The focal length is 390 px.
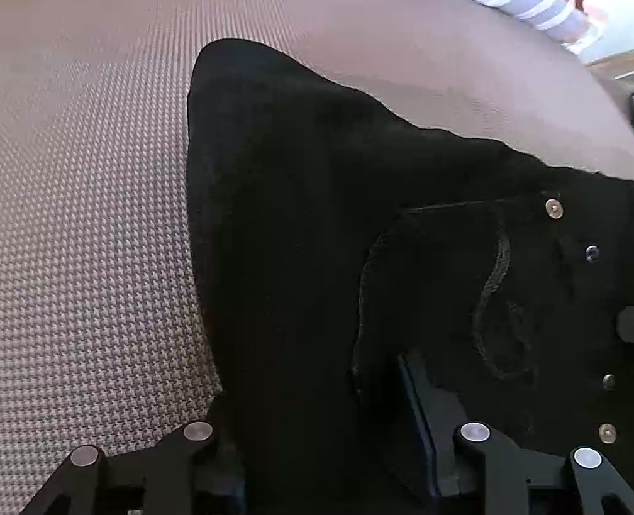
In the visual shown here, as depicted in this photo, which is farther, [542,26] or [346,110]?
[542,26]

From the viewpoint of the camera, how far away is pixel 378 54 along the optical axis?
9.46 inches

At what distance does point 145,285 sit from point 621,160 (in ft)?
1.668

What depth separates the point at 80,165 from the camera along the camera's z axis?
0.434 feet

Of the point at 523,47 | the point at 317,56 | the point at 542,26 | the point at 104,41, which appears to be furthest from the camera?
the point at 542,26

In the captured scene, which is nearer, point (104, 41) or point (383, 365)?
point (383, 365)

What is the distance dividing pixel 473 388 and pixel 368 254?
60mm

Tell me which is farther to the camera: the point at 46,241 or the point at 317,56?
the point at 317,56

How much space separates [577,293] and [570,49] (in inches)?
25.38

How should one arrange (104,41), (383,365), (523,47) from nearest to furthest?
(383,365), (104,41), (523,47)

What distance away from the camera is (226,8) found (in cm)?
21.1

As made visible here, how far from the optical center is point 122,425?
10.0 centimetres

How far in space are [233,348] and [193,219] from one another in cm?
4.3

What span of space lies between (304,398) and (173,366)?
0.146 feet

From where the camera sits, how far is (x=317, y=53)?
0.708 feet

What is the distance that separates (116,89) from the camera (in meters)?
0.154

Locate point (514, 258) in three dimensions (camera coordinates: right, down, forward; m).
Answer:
(0.079, 0.001, 0.141)

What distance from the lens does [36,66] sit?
0.144 meters

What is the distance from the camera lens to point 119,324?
114 millimetres

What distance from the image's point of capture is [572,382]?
0.133 m

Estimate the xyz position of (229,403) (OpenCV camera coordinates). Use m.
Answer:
(-0.023, 0.038, 0.094)

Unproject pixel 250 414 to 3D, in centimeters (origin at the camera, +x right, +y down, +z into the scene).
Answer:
(-1.8, 4.1, 9.4)

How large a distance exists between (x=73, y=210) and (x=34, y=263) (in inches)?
1.00
